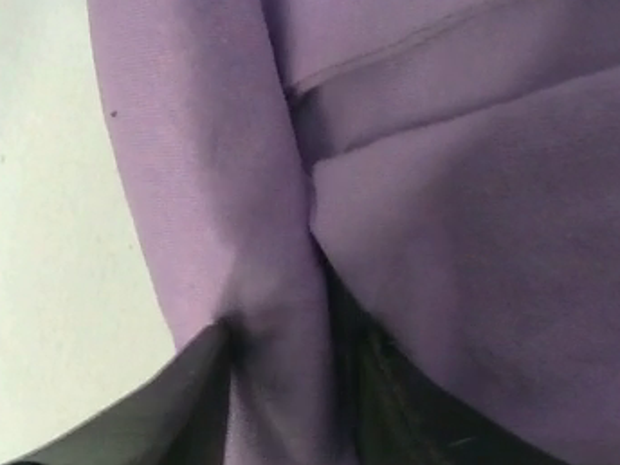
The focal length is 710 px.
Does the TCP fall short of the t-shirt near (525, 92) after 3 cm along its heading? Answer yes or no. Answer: No.
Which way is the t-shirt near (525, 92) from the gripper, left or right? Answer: Looks like right.
